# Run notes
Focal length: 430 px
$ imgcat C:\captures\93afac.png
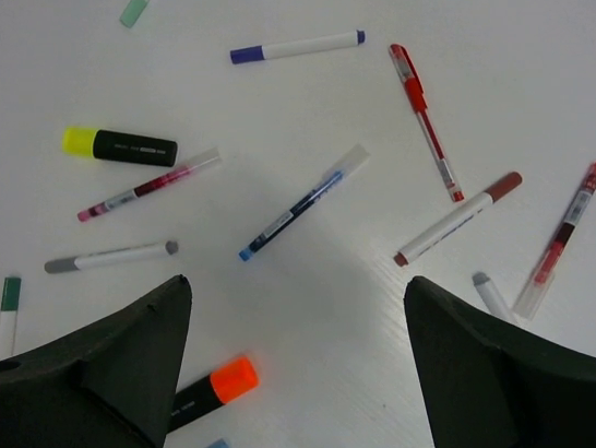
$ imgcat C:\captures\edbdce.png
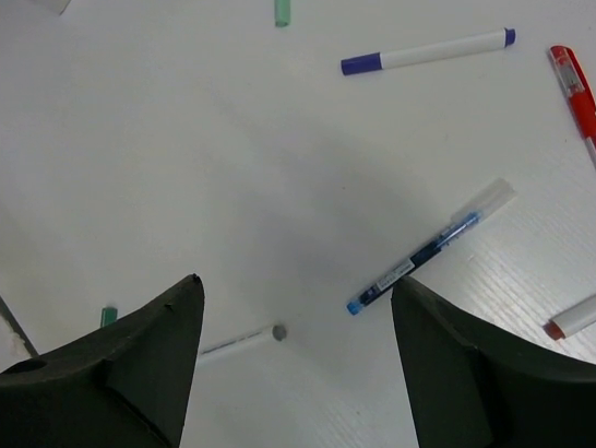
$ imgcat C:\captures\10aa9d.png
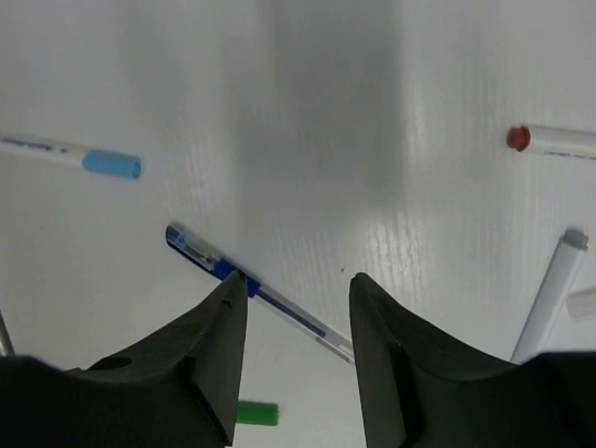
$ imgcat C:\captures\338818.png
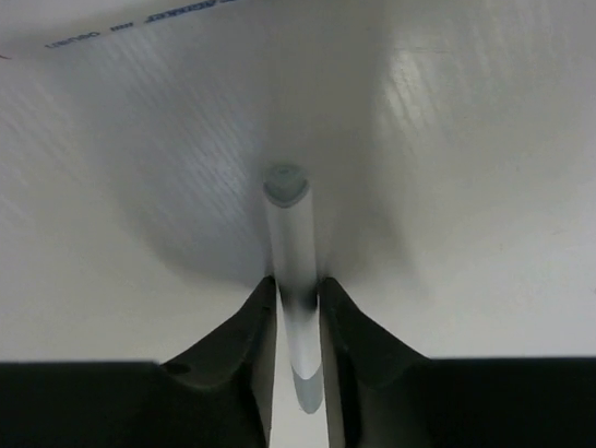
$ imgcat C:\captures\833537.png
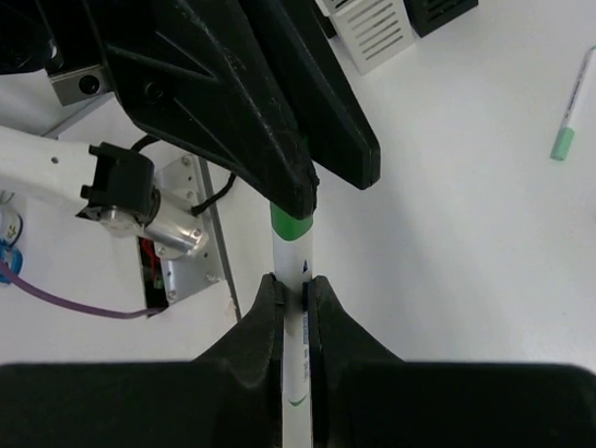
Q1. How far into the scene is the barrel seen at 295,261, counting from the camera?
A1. 5.2 inches

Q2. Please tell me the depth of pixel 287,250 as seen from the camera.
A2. 5.1 inches

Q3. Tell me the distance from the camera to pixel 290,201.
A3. 4.1 inches

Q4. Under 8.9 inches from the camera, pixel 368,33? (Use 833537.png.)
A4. no

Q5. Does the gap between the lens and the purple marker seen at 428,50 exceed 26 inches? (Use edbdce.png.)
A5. no

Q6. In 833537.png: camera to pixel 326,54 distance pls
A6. 4.0 inches

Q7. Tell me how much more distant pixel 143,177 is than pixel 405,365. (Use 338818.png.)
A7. 1.8 inches

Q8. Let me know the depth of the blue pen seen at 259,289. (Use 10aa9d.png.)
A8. 10.3 inches

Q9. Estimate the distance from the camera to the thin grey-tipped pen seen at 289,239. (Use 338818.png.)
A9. 4.9 inches

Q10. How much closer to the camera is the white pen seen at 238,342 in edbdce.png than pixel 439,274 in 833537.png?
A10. 3.1 inches

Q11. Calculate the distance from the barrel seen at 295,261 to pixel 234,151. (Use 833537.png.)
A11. 1.6 inches

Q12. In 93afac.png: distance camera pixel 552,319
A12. 13.2 inches

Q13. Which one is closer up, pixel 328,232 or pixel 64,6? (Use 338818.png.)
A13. pixel 64,6

